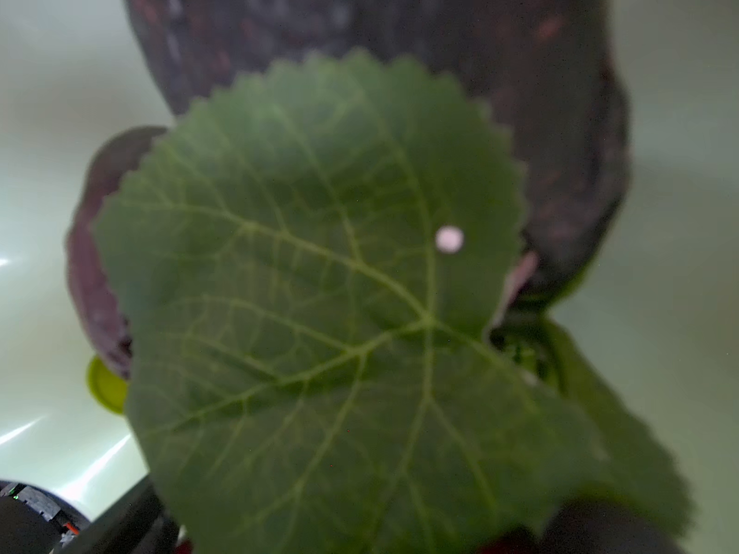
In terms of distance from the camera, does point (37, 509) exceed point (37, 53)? Yep.
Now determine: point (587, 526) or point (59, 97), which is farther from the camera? point (59, 97)
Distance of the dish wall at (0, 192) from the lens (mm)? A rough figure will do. 76
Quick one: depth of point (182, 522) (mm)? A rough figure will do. 45
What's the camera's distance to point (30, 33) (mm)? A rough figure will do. 61
